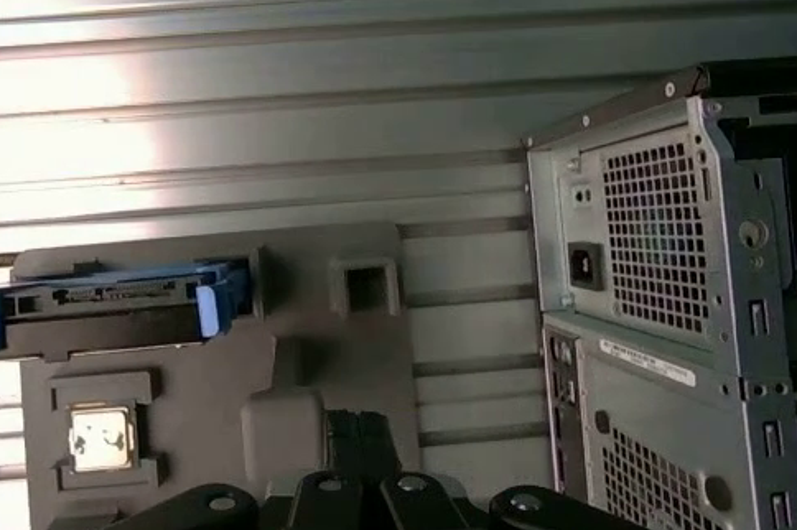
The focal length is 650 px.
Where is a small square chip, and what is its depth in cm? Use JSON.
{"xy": [101, 437], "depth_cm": 34.7}
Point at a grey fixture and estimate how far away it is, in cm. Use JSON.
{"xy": [331, 333], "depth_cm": 36.8}
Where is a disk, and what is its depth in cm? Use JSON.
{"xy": [101, 300], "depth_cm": 21.9}
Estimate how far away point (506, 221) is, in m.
0.380
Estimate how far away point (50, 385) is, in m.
0.349
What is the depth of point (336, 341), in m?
0.368
